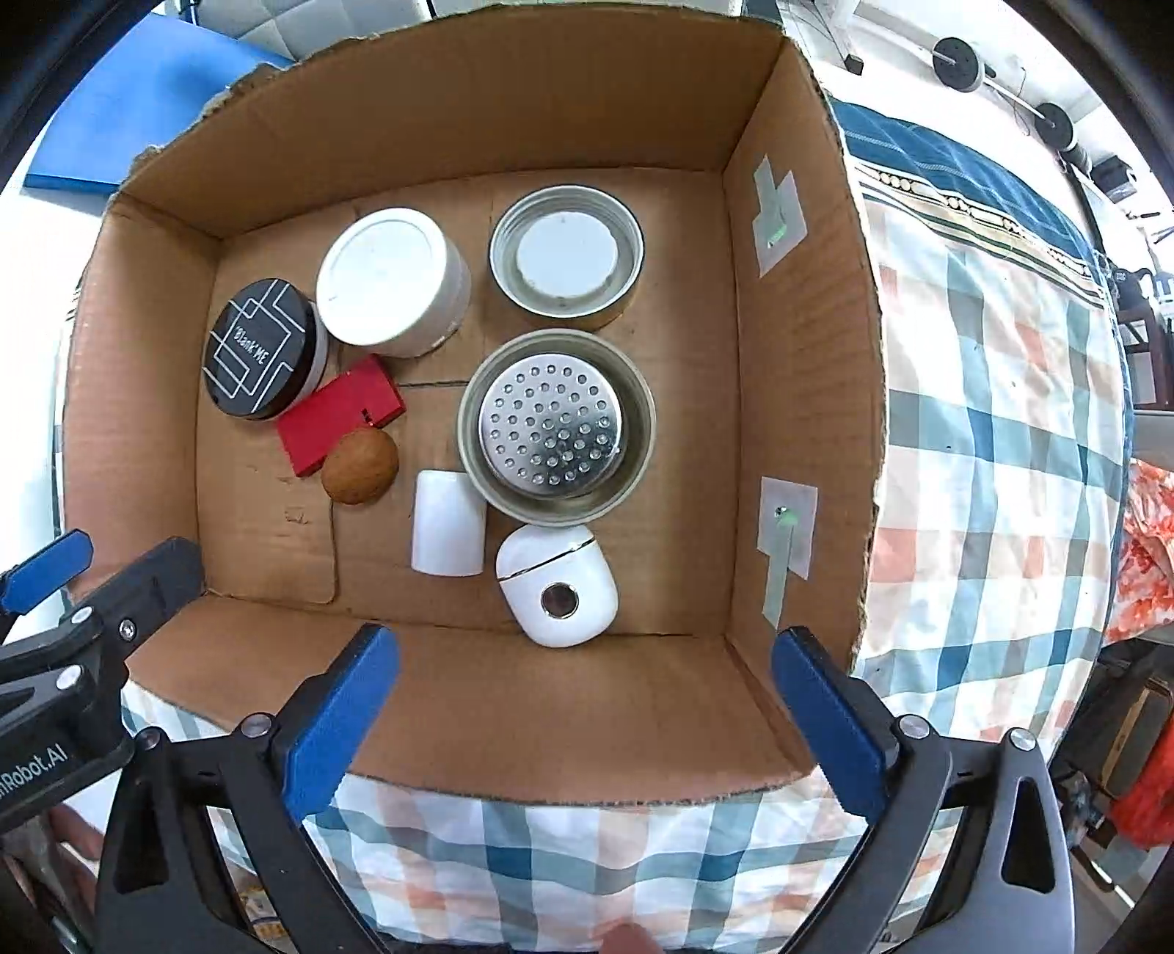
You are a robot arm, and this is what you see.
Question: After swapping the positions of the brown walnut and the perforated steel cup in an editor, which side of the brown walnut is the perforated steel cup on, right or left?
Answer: left

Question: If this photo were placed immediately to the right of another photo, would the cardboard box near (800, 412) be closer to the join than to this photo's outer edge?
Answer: no

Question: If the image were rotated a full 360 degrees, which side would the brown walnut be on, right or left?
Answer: left

